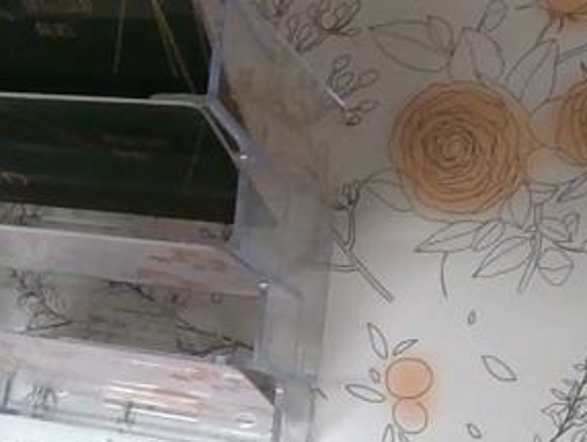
> Compare the depth of pixel x=142, y=3 and pixel x=290, y=340. Which is farther?
pixel x=290, y=340
> How much distance separates the camera from pixel x=376, y=142? Report lengths in centimeters. Digits only.
23.2
> I need the actual distance from pixel x=384, y=408 to pixel x=142, y=3, not the on-screen one. Report lengths in centimeters. Digits only.
13.2
